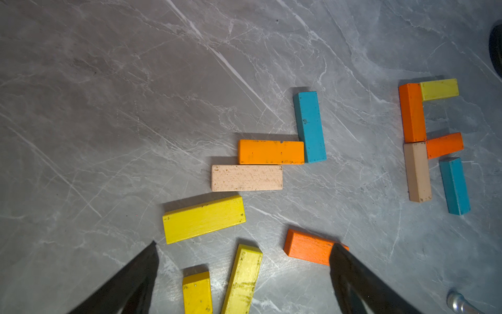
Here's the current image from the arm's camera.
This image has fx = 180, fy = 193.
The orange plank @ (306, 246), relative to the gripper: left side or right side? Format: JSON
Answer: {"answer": "right"}
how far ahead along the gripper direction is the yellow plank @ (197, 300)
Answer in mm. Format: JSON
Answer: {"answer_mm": 41}
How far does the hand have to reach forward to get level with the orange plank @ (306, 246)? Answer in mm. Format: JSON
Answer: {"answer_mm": 88}
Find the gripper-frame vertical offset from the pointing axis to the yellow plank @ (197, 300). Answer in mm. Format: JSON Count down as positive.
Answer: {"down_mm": 129}
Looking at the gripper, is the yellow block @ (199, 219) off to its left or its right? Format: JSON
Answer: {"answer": "left"}
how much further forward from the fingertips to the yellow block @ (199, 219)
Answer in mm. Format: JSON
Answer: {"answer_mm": 80}
